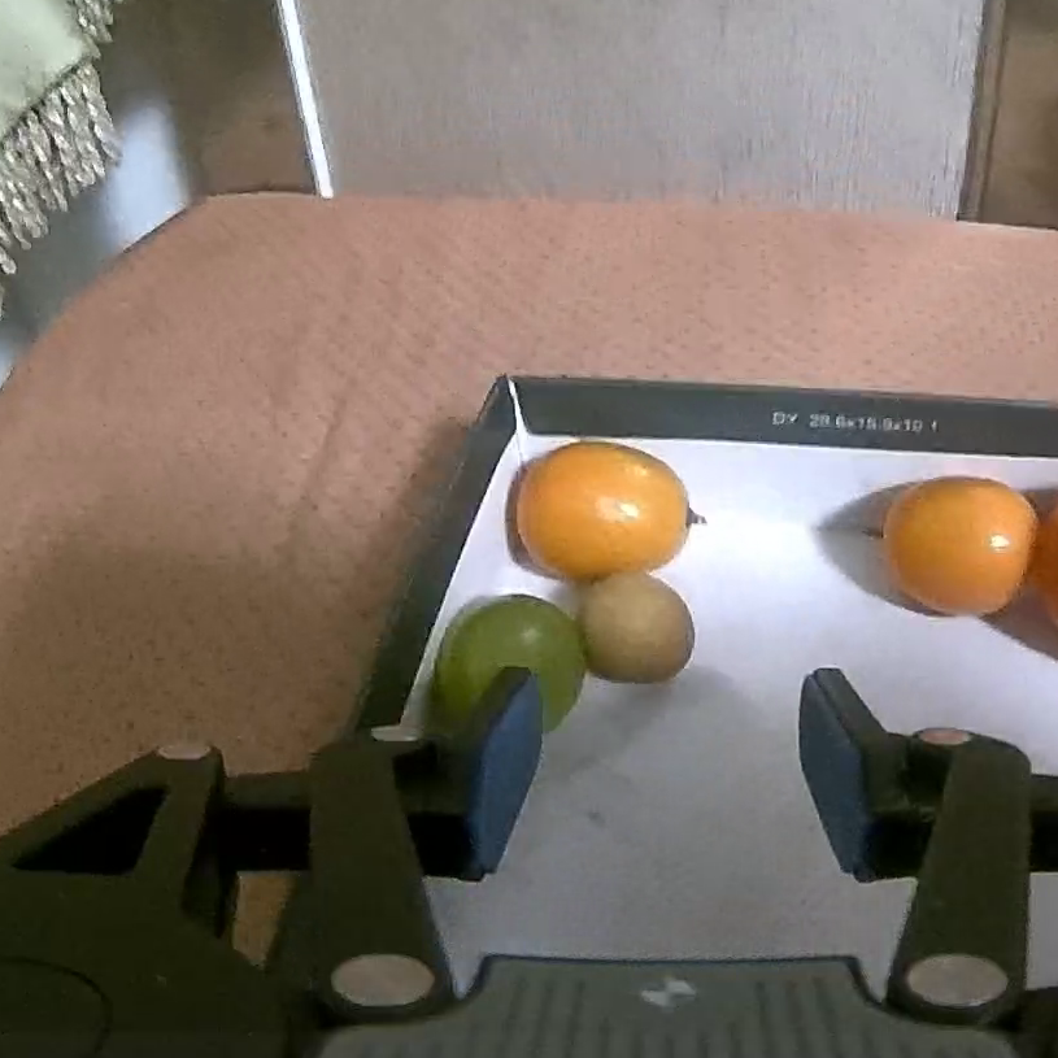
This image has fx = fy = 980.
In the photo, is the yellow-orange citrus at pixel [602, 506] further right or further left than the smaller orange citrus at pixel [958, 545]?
left
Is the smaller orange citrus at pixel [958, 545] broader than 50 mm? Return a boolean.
false
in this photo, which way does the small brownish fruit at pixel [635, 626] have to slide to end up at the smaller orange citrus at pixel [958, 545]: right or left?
right
